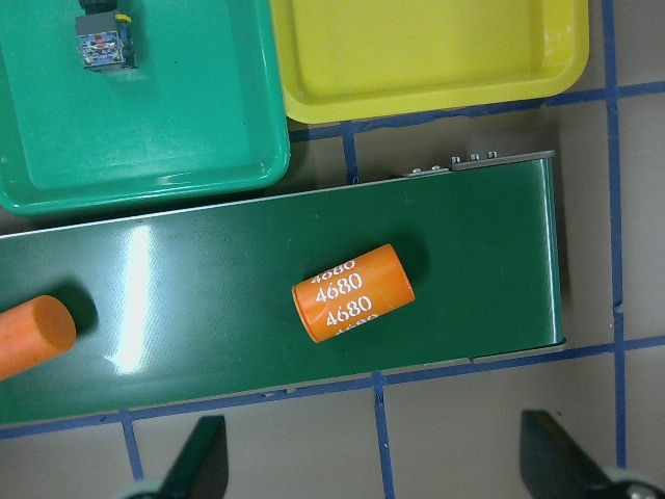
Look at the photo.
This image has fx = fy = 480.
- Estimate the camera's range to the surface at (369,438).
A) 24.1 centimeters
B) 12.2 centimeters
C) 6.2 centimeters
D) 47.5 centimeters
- D
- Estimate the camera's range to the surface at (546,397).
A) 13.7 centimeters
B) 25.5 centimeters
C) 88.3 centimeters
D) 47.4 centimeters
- D
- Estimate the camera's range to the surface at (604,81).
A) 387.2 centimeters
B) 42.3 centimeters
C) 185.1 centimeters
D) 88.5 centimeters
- B
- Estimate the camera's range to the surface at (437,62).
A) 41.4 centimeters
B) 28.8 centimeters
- A
